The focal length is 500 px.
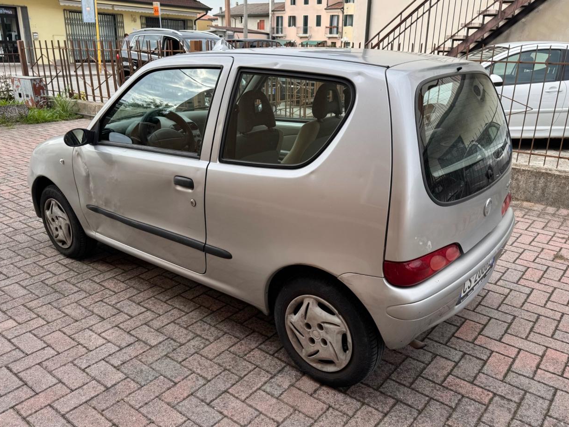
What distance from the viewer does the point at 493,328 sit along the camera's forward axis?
336 centimetres

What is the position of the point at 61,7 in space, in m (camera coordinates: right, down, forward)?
(-14.06, -13.01, 31.60)

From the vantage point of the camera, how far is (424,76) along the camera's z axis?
2436mm

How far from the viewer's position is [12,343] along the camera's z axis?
10.2 feet

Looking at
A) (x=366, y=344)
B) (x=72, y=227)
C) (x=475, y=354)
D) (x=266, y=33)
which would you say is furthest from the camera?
(x=266, y=33)

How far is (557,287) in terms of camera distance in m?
3.89

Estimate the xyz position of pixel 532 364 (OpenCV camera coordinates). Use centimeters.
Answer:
(147, 90, 297)

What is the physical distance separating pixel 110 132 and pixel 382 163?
218cm

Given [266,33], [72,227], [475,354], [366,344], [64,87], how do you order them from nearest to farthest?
[366,344]
[475,354]
[72,227]
[64,87]
[266,33]

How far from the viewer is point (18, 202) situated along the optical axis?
5.76m

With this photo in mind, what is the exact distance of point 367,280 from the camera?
93.2 inches

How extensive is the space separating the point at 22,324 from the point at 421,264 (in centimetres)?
262

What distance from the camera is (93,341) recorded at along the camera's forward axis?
315 centimetres

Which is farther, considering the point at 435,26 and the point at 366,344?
the point at 435,26

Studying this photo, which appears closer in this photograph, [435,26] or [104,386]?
[104,386]

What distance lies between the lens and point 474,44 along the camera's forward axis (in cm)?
1234

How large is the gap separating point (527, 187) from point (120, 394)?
5.01m

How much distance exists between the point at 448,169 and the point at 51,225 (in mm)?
3379

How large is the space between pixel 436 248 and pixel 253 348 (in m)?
1.34

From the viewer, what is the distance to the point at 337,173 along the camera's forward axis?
2385 millimetres

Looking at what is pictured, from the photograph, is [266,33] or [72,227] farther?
[266,33]

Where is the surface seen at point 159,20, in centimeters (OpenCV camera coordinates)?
(-971, -1492, 3878)

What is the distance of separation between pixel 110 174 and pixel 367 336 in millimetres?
2117
